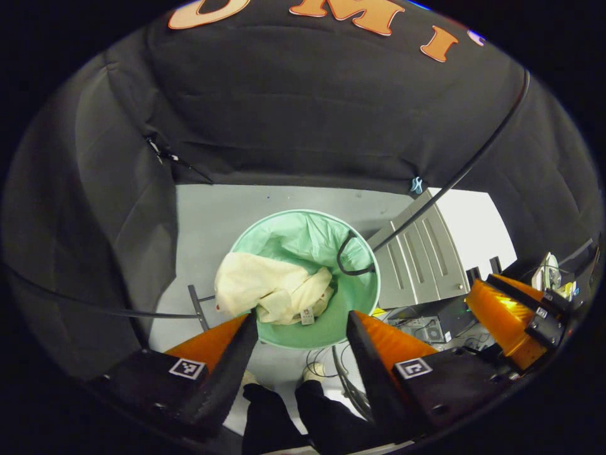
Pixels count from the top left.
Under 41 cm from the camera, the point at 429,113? no
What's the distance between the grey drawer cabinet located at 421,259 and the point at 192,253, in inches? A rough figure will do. approximately 43 in
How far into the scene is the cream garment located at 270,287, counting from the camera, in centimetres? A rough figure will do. approximately 60 cm
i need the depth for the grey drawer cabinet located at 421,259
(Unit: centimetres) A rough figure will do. approximately 68 cm
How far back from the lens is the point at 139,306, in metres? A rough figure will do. approximately 0.64 m
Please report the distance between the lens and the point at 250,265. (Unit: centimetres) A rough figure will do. approximately 56 cm
